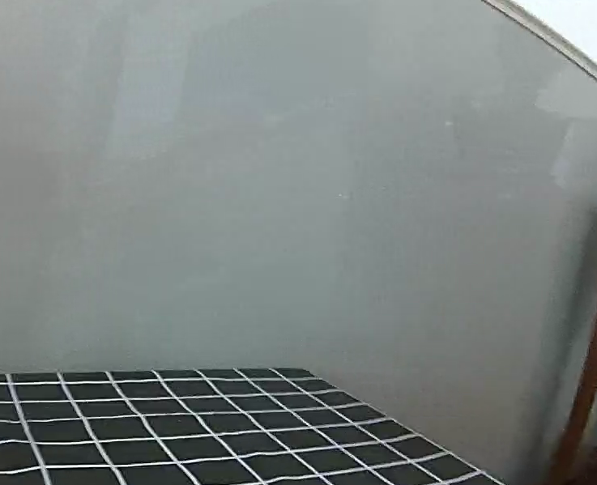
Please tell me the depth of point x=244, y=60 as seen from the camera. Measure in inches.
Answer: 23.5 in.
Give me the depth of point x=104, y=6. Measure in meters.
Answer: 0.511 m.
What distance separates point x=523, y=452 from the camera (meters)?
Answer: 0.981 m.
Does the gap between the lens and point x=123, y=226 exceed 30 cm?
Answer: Yes.
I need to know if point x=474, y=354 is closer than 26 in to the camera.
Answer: No.
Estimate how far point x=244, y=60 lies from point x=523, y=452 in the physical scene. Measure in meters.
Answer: 0.802 m.
